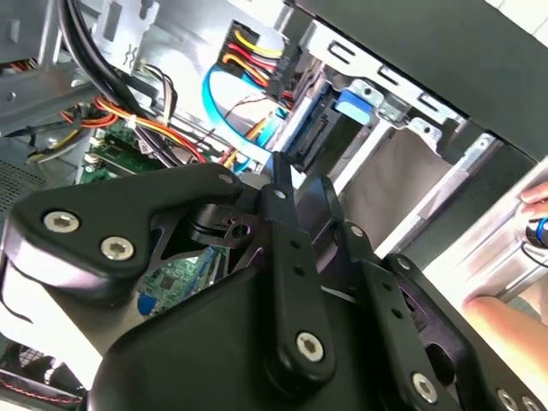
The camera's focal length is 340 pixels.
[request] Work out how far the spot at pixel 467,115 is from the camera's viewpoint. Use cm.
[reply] 14.8
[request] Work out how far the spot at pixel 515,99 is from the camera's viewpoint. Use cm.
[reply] 14.1
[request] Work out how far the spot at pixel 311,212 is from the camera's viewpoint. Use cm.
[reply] 14.5
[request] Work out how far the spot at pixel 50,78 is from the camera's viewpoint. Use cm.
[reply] 22.3
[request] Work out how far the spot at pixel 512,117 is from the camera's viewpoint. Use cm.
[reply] 14.5
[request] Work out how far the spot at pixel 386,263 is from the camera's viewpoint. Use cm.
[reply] 11.8
